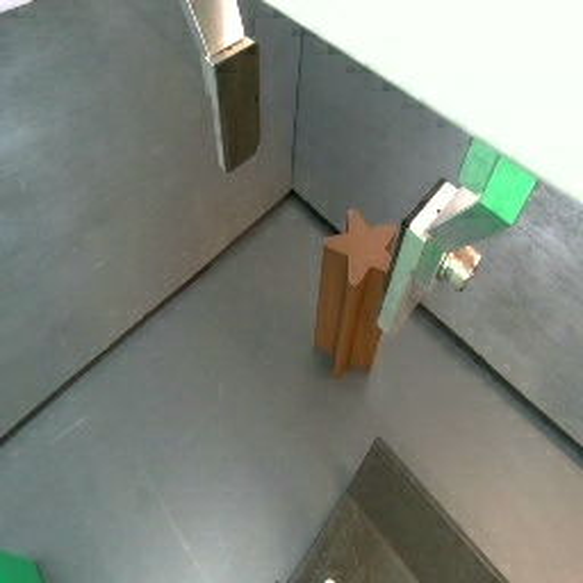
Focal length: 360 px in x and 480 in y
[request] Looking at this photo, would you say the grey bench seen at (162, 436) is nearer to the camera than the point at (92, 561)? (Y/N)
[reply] N
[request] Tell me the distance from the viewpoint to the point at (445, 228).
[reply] around 99 mm
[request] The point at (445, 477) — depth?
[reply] around 273 mm
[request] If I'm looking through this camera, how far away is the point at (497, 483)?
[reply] around 271 mm
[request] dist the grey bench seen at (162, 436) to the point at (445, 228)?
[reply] around 256 mm
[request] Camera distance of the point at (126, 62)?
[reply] around 314 mm
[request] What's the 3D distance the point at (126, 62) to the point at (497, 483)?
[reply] around 404 mm
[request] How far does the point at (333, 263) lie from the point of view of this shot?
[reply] around 253 mm
